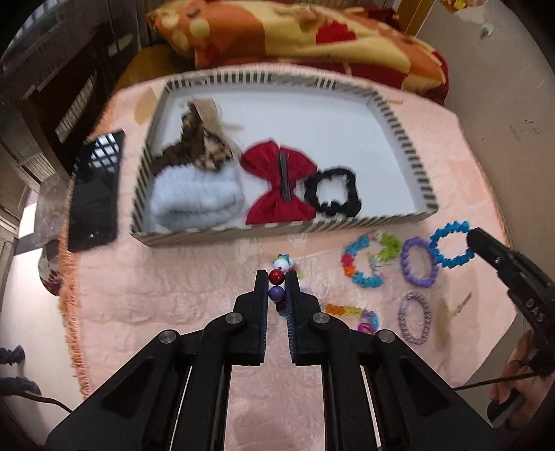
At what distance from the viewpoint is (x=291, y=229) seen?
0.179 m

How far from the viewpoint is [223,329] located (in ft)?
0.220

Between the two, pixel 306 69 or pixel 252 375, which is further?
pixel 306 69

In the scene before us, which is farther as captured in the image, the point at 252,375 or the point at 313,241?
the point at 313,241

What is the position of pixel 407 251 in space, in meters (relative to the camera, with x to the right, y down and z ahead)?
(0.155, 0.029, 0.214)

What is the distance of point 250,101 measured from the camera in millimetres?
257

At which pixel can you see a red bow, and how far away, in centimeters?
(279, 184), 20.1 centimeters

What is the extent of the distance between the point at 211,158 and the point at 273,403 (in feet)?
0.749

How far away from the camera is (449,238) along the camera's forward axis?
23.9 cm

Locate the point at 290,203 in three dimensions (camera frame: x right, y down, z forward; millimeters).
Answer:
(15, -21, 192)

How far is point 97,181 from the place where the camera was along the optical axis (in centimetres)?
18.2

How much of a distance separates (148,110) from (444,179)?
0.487 m

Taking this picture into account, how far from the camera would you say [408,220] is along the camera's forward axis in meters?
0.218

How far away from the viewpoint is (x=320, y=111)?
10.65 inches

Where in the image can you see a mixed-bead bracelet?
(276, 277)

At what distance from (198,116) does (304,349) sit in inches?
9.25

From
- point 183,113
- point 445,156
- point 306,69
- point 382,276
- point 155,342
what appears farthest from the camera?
point 445,156

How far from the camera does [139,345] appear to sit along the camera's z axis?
144 mm

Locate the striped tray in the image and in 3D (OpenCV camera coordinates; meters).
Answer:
[243,232], at (-0.025, 0.005, 0.172)

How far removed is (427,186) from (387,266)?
118mm
